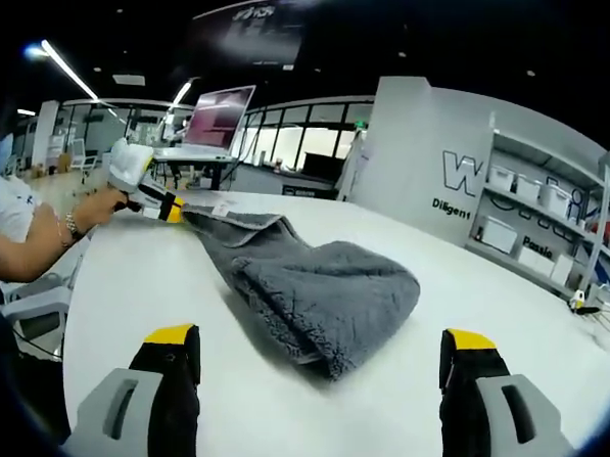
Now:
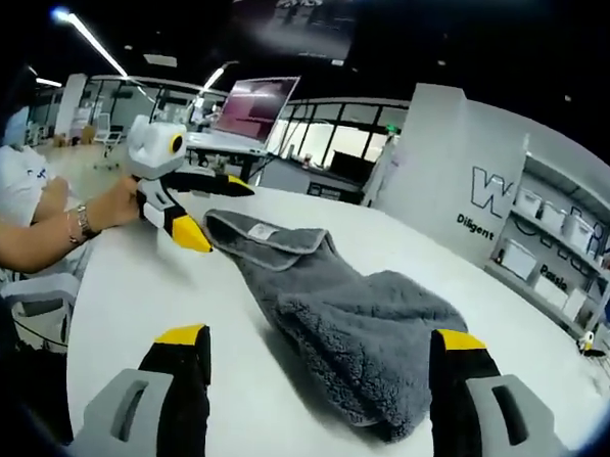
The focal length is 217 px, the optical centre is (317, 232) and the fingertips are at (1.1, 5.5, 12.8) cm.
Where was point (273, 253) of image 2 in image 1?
[233, 232]
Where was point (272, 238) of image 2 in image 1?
[229, 215]
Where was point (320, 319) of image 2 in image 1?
[260, 270]
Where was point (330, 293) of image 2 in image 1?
[278, 258]
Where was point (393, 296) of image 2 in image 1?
[339, 260]
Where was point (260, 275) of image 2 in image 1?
[222, 252]
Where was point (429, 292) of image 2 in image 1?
[375, 255]
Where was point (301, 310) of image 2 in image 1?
[246, 265]
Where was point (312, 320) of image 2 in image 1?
[253, 271]
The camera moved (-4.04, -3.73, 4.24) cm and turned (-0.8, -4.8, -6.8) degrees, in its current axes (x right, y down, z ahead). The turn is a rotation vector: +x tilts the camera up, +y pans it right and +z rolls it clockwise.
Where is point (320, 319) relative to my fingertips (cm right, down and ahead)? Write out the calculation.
Same point in image 1: (260, 270)
Lens distortion: small
Without the rotation = (260, 270) rotated by (0.8, 4.8, 6.8) degrees = (275, 260)
Shift in y = 260 - 319 = -59 px
Pixels from centre = 260 - 232 = 28 px
Depth = (focal length * move down - pixels from centre * move ahead) / shift = (217 * (-3.73) - 28 * 4.24) / (-59) = (-809.41 - 118.72) / (-59) = -928.13 / (-59) = 15.7 cm
Right of the camera: about 0.2 cm
Down from the camera: about 6.7 cm
Offset = (right, down, depth) - fingertips = (0.2, 6.7, 15.7) - (1.1, 5.5, 12.8) = (-0.9, 1.2, 2.9) cm
Between the fingers? no
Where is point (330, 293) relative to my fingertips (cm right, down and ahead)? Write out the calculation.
Same point in image 1: (278, 258)
Lens distortion: small
Without the rotation = (278, 258) rotated by (0.8, 4.8, 6.8) degrees = (294, 251)
Shift in y = 251 - 293 = -42 px
Pixels from centre = 251 - 232 = 19 px
Depth = (focal length * move down - pixels from centre * move ahead) / shift = (217 * (-3.73) - 19 * 4.24) / (-42) = (-809.41 - 80.56) / (-42) = -889.97 / (-42) = 21.2 cm
Right of the camera: about 1.4 cm
Down from the camera: about 6.2 cm
Offset = (right, down, depth) - fingertips = (1.4, 6.2, 21.2) - (1.1, 5.5, 12.8) = (0.3, 0.7, 8.4) cm
Between the fingers? no
